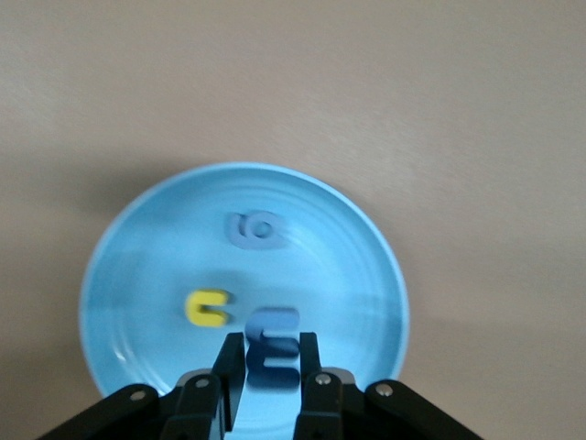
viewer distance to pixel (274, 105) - 22.0cm
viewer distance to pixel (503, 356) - 24.6cm
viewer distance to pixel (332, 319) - 23.3cm
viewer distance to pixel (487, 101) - 22.4cm
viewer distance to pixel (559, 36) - 22.1cm
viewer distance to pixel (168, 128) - 22.0cm
